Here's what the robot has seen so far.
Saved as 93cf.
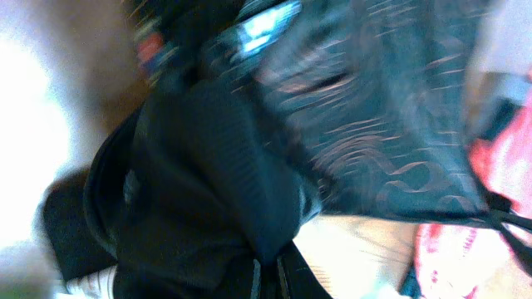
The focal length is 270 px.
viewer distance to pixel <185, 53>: 17.6 centimeters.
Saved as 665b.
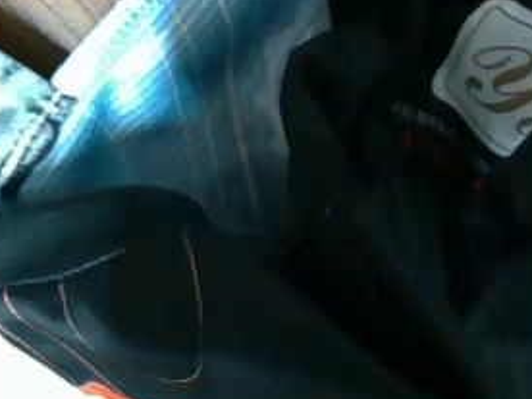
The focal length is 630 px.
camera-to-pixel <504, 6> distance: 14.9 centimeters.
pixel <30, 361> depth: 17.5 centimeters.
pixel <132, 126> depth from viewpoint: 15.0 centimeters.
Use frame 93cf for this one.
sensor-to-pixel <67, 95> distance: 15.1 centimeters.
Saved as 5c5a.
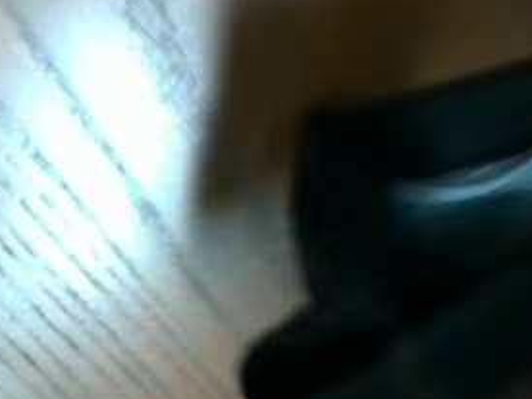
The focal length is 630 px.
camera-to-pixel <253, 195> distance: 12.1 centimeters.
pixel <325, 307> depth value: 12.6 centimeters.
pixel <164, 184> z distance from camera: 12.1 centimeters.
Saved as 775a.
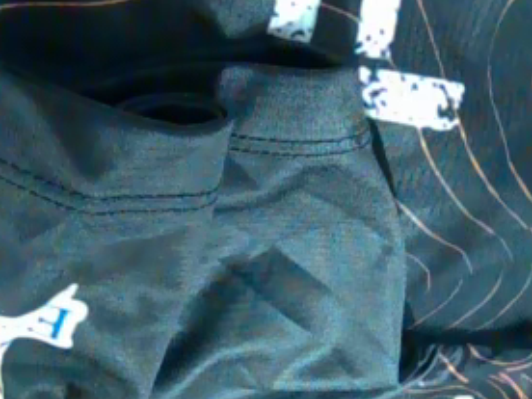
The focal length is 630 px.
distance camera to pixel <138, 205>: 12.5 centimeters.
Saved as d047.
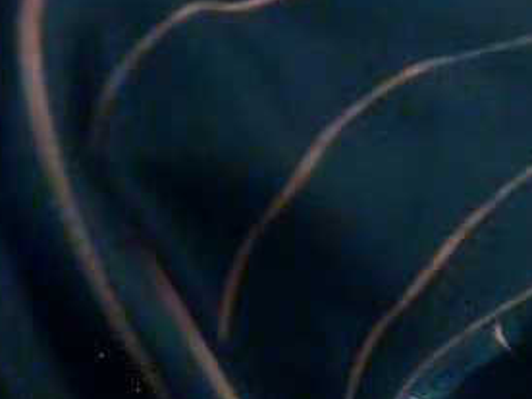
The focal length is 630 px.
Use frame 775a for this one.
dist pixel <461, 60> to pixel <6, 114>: 10.0 centimeters.
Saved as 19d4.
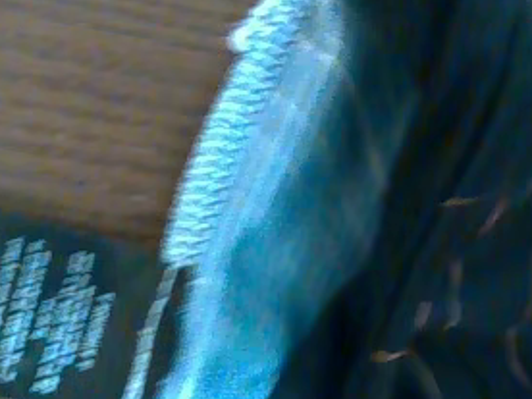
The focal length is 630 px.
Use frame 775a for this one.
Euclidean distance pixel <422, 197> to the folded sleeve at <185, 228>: 6.8 centimeters.
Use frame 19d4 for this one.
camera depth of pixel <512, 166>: 11.5 centimeters.
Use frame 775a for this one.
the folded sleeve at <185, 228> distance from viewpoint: 13.5 centimeters.
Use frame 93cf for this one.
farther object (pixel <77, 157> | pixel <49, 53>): Pixel <77, 157>.
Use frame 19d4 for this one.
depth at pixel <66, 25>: 10.4 centimeters.
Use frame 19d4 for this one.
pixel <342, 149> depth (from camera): 11.1 centimeters.
